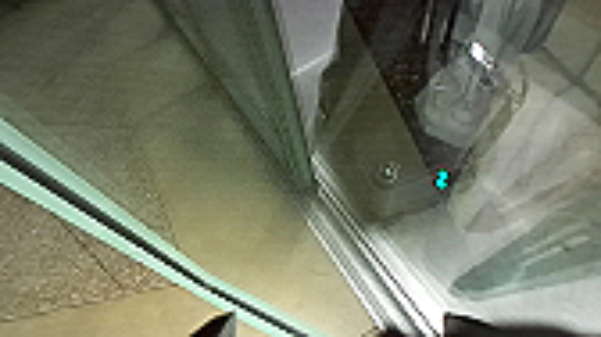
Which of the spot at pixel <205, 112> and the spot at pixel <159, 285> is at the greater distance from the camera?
spot at pixel <205, 112>
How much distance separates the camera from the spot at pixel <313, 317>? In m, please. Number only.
1.10
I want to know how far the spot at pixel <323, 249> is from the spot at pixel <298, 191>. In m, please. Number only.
0.25
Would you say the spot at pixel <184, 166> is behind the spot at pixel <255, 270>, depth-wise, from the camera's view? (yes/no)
Yes.
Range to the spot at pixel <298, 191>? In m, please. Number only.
1.31
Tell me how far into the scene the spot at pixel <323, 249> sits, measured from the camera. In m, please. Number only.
1.21
